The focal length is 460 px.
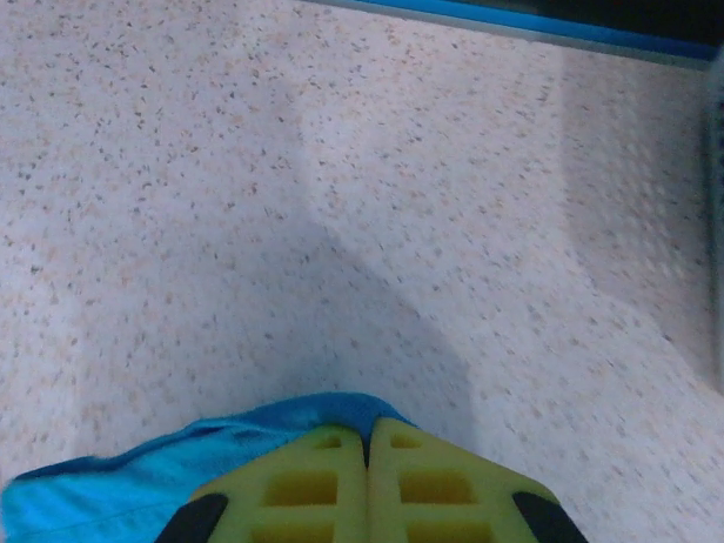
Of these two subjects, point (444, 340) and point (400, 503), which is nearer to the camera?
point (400, 503)

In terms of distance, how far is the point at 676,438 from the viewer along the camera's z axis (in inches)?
8.63

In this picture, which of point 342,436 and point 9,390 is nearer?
point 342,436

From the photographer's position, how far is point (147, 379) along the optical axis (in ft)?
0.661

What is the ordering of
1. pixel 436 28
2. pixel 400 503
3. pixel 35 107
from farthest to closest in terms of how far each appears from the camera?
pixel 436 28, pixel 35 107, pixel 400 503

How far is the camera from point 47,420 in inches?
7.63

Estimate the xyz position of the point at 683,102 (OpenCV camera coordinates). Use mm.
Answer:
(185, -97, 262)

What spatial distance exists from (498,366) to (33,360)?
21.0 centimetres

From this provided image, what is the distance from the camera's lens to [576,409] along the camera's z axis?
0.218 meters

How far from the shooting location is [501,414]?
214 millimetres

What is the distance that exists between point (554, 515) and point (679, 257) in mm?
235

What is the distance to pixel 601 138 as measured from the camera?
25.1 cm

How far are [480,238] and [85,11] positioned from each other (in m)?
0.236

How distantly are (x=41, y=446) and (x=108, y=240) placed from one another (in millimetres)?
92

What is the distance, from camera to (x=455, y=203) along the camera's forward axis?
0.234 meters

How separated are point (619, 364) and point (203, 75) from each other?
25.5 centimetres

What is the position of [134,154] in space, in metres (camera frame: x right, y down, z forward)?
(-0.111, -0.057, 0.223)

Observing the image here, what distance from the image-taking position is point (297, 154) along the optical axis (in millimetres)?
231

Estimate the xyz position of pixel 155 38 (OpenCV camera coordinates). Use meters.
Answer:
(-0.107, -0.122, 0.238)

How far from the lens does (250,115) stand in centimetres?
23.4

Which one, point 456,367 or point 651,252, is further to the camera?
point 651,252

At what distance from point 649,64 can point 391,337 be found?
22.1cm

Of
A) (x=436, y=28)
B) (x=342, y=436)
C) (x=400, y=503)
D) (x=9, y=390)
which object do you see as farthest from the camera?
(x=436, y=28)
